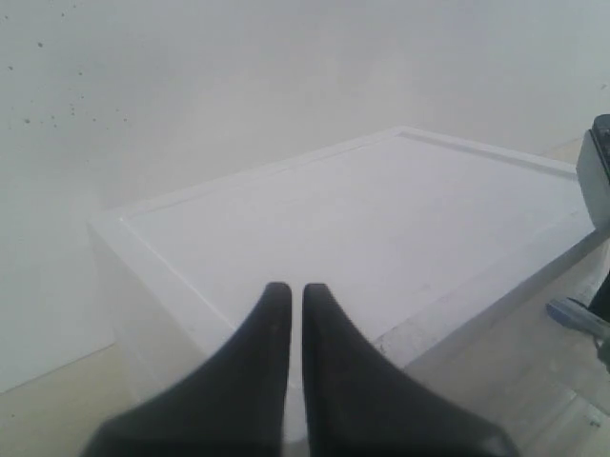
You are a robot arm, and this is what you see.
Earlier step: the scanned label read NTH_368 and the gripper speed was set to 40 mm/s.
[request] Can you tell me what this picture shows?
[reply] A dark two-fingered gripper is in front of a large white boxy piece with a flat panel, with a pale wall behind it and a grey and black object at the right edge.
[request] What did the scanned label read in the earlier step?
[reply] The scanned label read NTH_368.
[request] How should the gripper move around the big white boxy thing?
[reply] Approach it slowly and avoid scraping the fingers against its edges or flat panel.
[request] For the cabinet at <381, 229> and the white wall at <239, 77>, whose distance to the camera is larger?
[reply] The white wall.
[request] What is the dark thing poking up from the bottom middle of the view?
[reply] The gripper's two fingers
